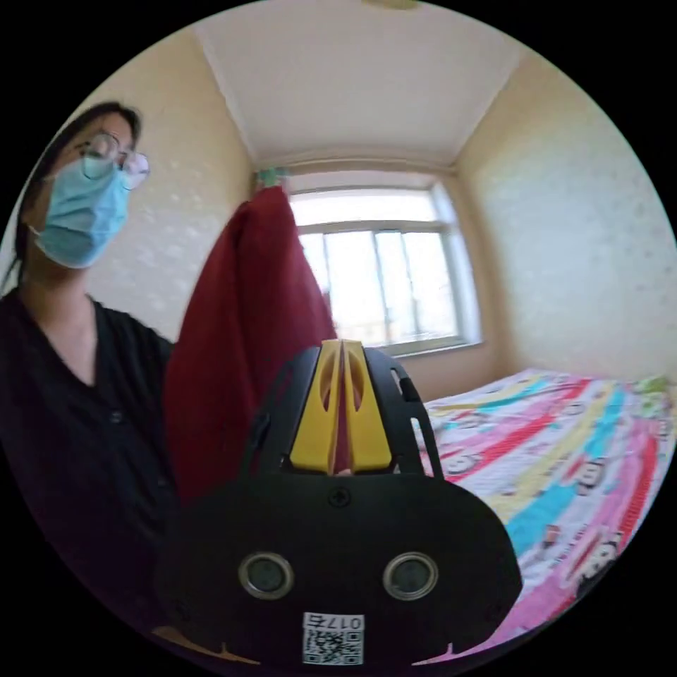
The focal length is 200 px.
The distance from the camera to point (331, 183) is 1.91 metres.
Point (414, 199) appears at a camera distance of 2.01 metres.
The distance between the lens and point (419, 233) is 1.99 metres.
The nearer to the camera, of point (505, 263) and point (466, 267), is point (505, 263).
